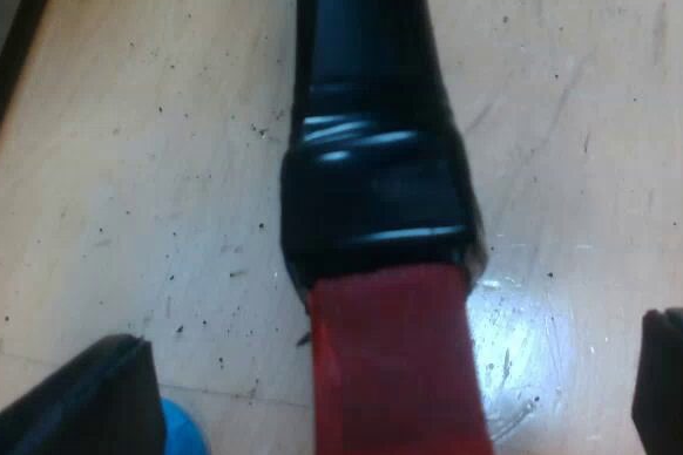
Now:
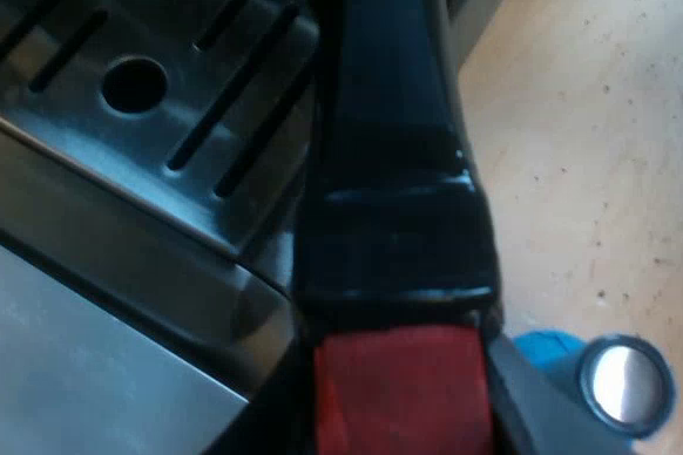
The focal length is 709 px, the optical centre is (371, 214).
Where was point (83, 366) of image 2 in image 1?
out of view
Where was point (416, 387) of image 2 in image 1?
moved
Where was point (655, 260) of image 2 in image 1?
[231, 275]
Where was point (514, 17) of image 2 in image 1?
[58, 62]
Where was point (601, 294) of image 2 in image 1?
[180, 331]
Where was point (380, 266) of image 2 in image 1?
moved
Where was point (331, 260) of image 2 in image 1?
moved
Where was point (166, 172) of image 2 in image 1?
out of view
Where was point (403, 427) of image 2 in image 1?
moved
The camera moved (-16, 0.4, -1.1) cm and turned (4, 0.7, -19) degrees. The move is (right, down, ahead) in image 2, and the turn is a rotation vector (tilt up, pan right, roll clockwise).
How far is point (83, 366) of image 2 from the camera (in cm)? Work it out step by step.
Match in image 1: out of view, so can't triangulate
Depth ≈ 18.5 cm
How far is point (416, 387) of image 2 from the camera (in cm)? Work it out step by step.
Match in image 1: it moved, so can't triangulate
Depth ≈ 8.3 cm
